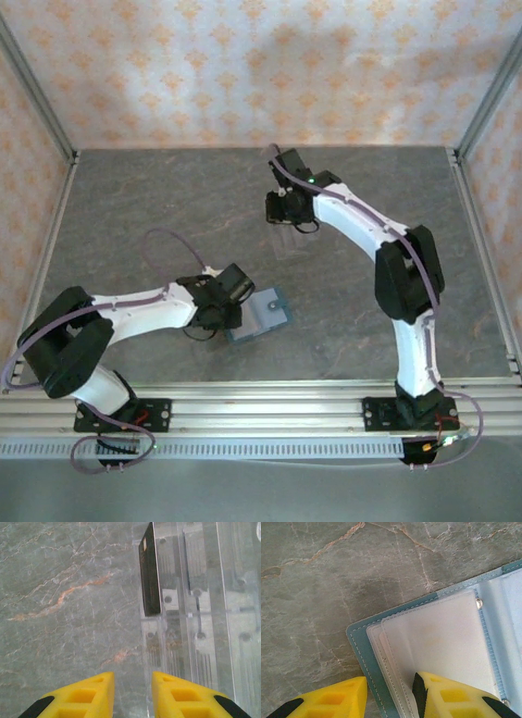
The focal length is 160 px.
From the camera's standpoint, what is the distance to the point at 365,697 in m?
0.090

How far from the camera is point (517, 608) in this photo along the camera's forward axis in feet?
0.327

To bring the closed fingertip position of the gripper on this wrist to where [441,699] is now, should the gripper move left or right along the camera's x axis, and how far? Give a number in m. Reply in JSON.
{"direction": "right", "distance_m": 0.019}

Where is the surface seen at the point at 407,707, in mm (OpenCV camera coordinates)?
(11, 55, 102)

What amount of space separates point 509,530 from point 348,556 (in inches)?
3.83

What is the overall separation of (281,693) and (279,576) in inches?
2.73

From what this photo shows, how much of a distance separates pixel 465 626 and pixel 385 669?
0.055 meters

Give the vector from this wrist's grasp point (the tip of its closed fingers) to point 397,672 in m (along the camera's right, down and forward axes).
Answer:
(0.004, -0.004, 0.003)

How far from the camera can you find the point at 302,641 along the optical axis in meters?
0.094

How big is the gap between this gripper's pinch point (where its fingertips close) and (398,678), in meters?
0.006

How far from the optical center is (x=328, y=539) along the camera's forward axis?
0.087 m

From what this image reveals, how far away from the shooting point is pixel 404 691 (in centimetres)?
9.9

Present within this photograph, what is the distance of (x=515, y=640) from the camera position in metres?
0.103

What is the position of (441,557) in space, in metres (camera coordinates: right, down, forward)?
(0.031, -0.037, 0.095)

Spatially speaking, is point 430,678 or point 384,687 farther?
point 384,687

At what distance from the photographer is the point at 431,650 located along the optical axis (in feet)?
0.314

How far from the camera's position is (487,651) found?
10.2 centimetres

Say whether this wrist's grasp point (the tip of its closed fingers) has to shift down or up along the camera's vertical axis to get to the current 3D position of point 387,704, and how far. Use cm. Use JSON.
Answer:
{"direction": "down", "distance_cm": 2.1}

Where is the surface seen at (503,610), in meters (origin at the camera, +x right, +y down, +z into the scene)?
(0.071, -0.006, 0.100)

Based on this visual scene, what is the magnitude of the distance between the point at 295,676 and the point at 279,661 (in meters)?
0.013

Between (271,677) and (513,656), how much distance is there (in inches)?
6.00

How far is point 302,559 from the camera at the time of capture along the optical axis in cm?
8.7
